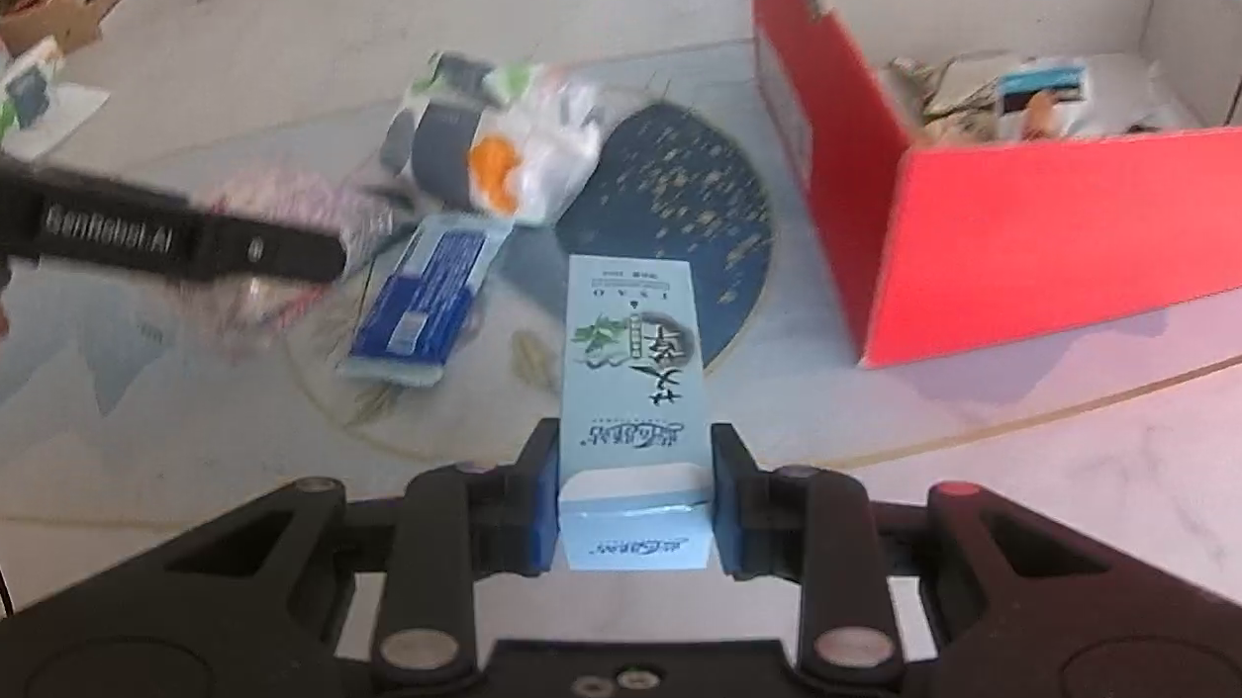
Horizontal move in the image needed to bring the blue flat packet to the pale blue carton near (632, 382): right.
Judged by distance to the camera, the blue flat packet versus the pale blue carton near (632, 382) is farther.
